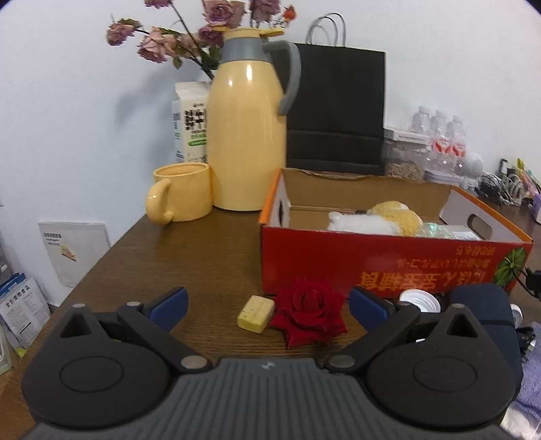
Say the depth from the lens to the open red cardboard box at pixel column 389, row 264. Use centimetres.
19.9 centimetres
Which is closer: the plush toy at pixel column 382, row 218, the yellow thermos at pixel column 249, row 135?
the plush toy
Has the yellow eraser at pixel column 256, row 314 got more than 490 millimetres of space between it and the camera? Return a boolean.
false
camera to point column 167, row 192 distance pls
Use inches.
14.0 inches
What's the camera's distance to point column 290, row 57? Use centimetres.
31.6 centimetres
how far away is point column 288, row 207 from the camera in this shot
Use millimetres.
411 millimetres
